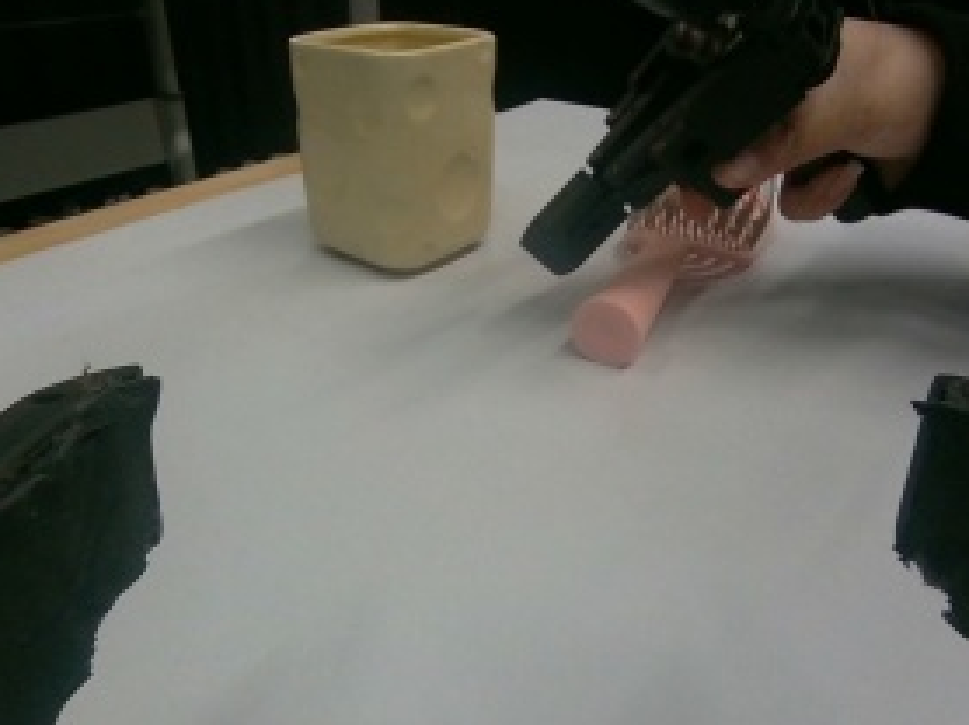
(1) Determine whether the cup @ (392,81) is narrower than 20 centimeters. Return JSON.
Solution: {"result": true}
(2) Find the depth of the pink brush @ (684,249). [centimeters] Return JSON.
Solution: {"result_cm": 36.9}
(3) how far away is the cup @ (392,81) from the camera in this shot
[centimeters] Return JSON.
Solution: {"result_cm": 33.7}
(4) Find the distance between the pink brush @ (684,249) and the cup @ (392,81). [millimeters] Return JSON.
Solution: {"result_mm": 160}
